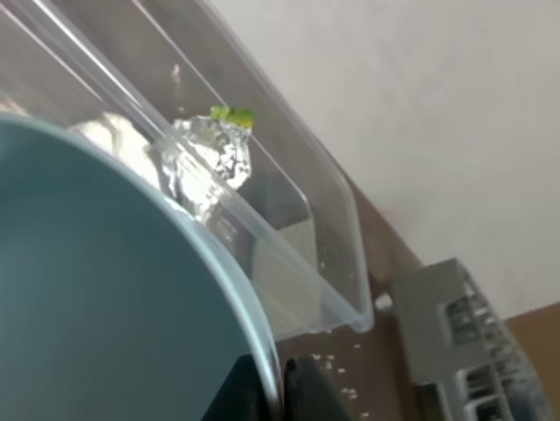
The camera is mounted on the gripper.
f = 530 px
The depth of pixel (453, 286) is 71 cm.
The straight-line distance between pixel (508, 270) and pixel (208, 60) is 92 cm.
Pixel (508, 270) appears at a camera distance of 106 cm.
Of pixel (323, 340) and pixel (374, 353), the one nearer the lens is pixel (323, 340).
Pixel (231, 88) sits 34 cm from the camera.
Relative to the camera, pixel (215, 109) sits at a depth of 34 cm.
